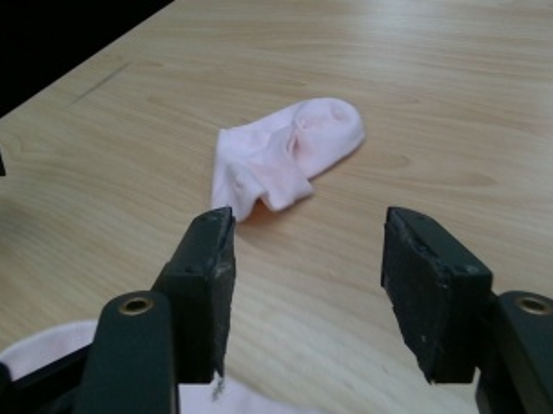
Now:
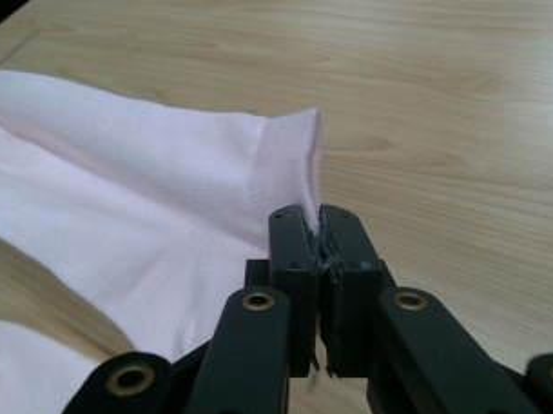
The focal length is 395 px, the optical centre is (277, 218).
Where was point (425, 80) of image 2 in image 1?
[521, 125]
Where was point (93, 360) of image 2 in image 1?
hidden
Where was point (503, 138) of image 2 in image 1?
out of view
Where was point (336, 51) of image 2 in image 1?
[426, 95]
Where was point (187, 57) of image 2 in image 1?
[277, 93]
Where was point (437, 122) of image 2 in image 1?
[540, 163]
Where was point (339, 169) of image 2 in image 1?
[444, 202]
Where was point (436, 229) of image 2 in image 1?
out of view
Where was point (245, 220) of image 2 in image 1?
hidden
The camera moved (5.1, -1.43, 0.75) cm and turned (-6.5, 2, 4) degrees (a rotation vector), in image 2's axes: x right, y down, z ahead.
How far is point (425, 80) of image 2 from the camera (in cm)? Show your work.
Match in image 1: (521, 125)
Lens distortion: small
Without the rotation = (521, 125) rotated by (6.5, -2, -4) degrees = (502, 62)
Parallax in x = 502 - 425 = 77 px
Pixels from centre = 502 - 277 = 225 px
Depth = (focal length * move right - pixels from centre * move ahead) / parallax = (395 * 5.1 - 225 * 0.75) / 77 = (2014.5 - 168.75) / 77 = 1845.75 / 77 = 24.0 cm
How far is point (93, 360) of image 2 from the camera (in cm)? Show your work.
Match in image 1: hidden, so can't triangulate
Estimated depth ≈ 18.9 cm
